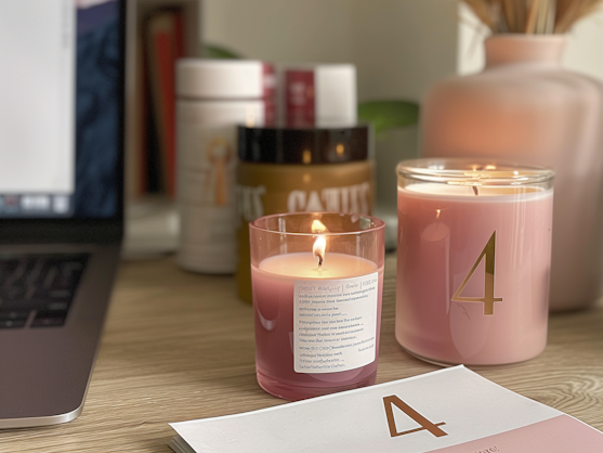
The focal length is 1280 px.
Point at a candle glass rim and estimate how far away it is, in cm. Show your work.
Pixel: (475, 172)
Edge pixels: (396, 168), (554, 177)
Apparent span = sqrt((554 - 396)**2 + (177 - 168)**2) = 158 px
Physical span ~ 8.6 cm
Distance from the camera = focal length * physical span / apparent span = 1280 * 8.6 / 158 = 69.7 cm
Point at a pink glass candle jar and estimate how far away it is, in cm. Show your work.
Pixel: (473, 260)
Edge pixels: (471, 160), (473, 362)
Apparent span = sqrt((473 - 471)**2 + (362 - 160)**2) = 202 px
Physical span ~ 10.6 cm
Distance from the camera = focal length * physical span / apparent span = 1280 * 10.6 / 202 = 67.2 cm
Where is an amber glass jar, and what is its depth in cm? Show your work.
Pixel: (299, 178)
Edge pixels: (238, 215), (368, 137)
Apparent span = sqrt((368 - 238)**2 + (215 - 137)**2) = 152 px
Physical span ~ 9.1 cm
Distance from the camera = focal length * physical span / apparent span = 1280 * 9.1 / 152 = 76.6 cm
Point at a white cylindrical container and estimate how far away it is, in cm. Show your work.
Pixel: (212, 154)
Edge pixels: (201, 271), (219, 59)
Apparent span = sqrt((219 - 201)**2 + (271 - 59)**2) = 213 px
Physical span ~ 13.9 cm
Distance from the camera = focal length * physical span / apparent span = 1280 * 13.9 / 213 = 83.5 cm
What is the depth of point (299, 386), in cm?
63.0
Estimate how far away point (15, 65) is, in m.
0.84
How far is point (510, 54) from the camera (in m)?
0.78
